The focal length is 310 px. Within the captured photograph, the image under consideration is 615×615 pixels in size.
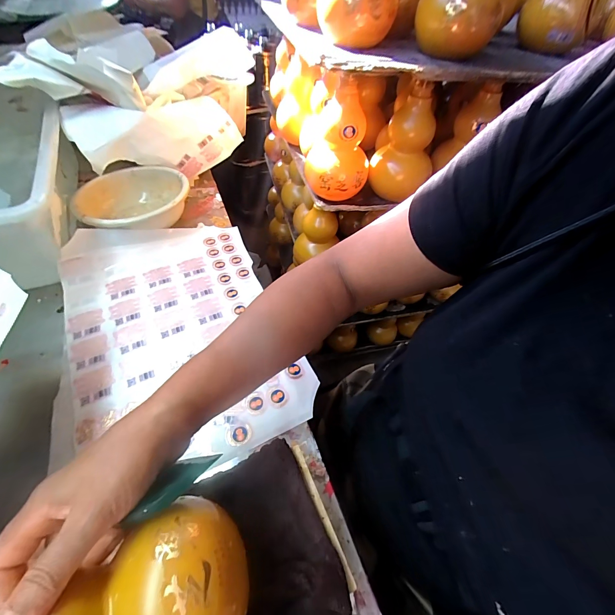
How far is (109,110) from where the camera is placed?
0.568 metres

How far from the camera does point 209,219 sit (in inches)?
23.85

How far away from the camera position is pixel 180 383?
9.03 inches

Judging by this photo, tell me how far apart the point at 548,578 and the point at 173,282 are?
0.509 m

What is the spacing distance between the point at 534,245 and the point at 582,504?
0.140 meters

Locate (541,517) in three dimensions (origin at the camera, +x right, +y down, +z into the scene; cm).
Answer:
(13.0, 11.6, 17.1)

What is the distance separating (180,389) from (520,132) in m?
0.279

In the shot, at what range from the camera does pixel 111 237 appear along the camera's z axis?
0.512 m

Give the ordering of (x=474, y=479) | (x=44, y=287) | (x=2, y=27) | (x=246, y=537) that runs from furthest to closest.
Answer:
(x=2, y=27) > (x=44, y=287) > (x=246, y=537) > (x=474, y=479)

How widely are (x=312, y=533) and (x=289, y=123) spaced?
0.642 meters

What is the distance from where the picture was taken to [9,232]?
39.2cm

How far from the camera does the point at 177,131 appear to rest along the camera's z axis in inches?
23.11

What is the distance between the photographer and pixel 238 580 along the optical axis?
19.6 cm

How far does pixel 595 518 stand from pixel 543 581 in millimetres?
48

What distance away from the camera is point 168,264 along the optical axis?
0.516 m

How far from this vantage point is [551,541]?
0.167 m

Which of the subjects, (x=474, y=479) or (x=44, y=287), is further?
(x=44, y=287)

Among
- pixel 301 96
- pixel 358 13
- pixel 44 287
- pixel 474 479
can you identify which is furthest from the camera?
pixel 301 96

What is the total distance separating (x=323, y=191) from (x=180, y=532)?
0.456 m

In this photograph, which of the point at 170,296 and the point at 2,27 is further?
the point at 2,27

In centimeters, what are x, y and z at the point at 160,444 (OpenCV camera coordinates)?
(-10.0, 9.3, 21.1)

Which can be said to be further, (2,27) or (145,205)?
(2,27)

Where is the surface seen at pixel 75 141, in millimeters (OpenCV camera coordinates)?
(-403, -287, 536)
